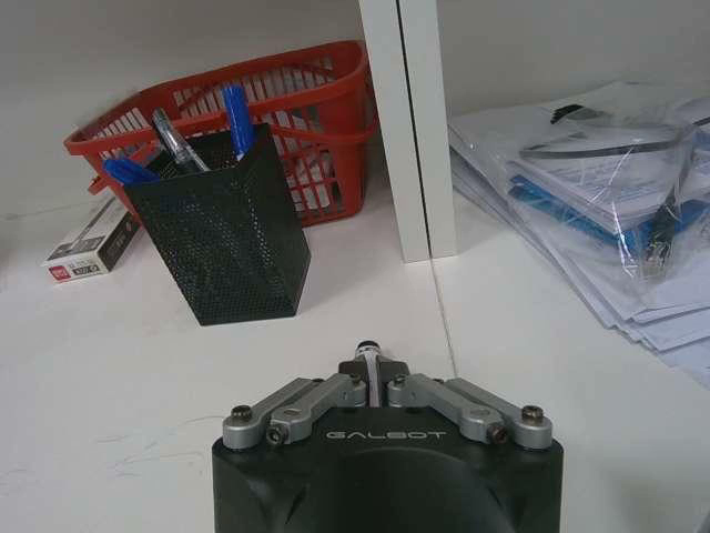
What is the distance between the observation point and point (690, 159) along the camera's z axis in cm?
27.2

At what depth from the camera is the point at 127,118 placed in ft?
1.38

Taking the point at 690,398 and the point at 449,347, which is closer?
the point at 690,398

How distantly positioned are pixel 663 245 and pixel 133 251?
1.388 feet

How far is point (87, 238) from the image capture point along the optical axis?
1.345ft

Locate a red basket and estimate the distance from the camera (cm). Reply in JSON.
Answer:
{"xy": [316, 112], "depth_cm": 30.8}

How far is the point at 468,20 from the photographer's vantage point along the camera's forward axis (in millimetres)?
423

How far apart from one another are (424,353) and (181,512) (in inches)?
5.67

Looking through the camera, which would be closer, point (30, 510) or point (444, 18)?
point (30, 510)

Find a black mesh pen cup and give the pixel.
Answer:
(222, 235)

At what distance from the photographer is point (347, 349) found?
0.26 m

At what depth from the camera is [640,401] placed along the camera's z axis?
0.638 feet

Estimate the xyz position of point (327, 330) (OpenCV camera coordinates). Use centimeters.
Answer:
(-1.4, 3.8, 27.5)

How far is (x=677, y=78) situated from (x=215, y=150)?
1.562ft

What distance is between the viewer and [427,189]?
0.28 m

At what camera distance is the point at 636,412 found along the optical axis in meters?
0.19

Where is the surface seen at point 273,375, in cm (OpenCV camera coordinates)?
(-4.5, 6.2, 25.5)

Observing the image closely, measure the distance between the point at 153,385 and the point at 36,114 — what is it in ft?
1.31

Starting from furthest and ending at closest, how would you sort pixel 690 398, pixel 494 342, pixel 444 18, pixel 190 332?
pixel 444 18 → pixel 190 332 → pixel 494 342 → pixel 690 398
